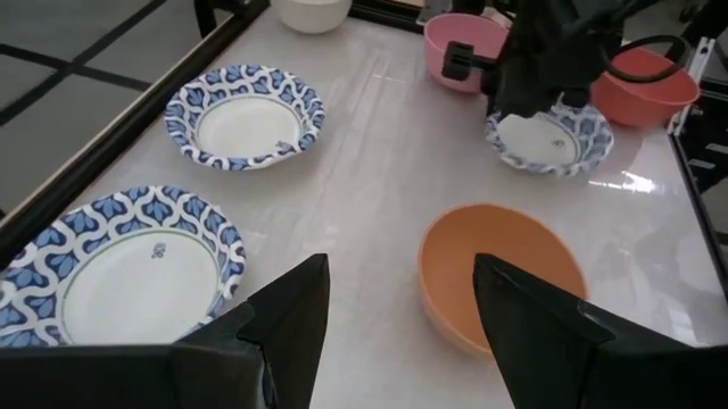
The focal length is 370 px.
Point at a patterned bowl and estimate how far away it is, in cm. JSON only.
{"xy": [243, 115], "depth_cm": 53.1}
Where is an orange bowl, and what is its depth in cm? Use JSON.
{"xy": [476, 228], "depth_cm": 39.1}
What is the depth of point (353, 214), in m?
0.45
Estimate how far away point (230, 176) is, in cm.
45.7
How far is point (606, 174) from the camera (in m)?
0.55
